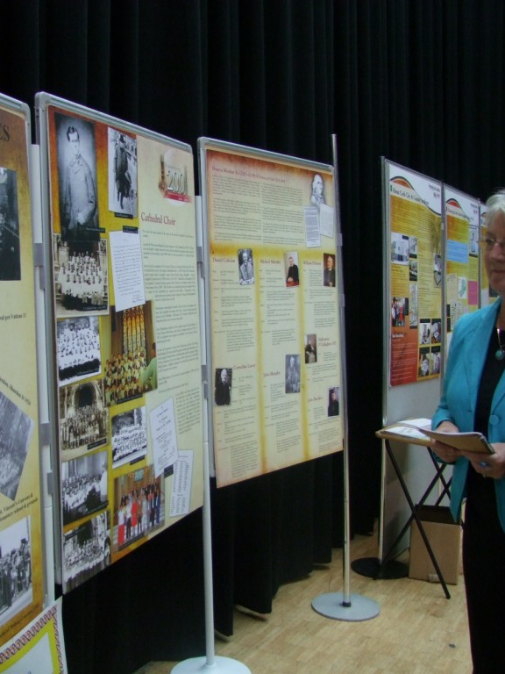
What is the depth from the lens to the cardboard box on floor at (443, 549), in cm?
330.7
